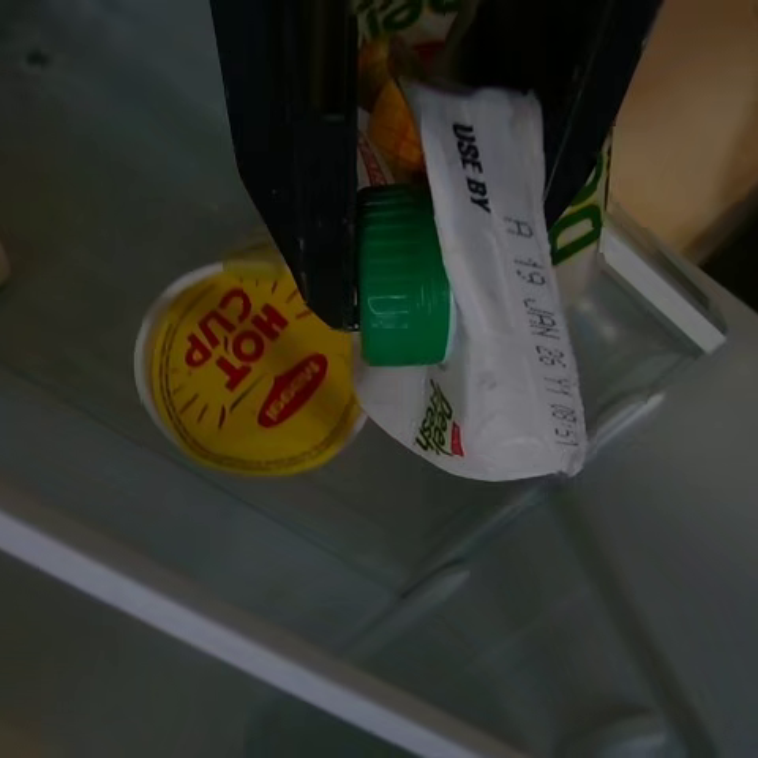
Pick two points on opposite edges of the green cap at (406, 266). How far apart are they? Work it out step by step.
Physical size ≈ 2.4 cm
Edges: (406, 183), (406, 365)
Apparent size = 365 - 183 = 182 px
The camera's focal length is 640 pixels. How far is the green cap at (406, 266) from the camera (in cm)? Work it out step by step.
Depth = focal length · physical size / apparent size = 640 · 2.4 / 182 = 8.4 cm
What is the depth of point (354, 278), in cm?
8.5
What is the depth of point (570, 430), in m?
0.083
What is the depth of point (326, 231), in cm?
8.0
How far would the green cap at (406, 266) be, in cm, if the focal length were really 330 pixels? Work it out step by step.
Depth = focal length · physical size / apparent size = 330 · 2.4 / 182 = 4.4 cm
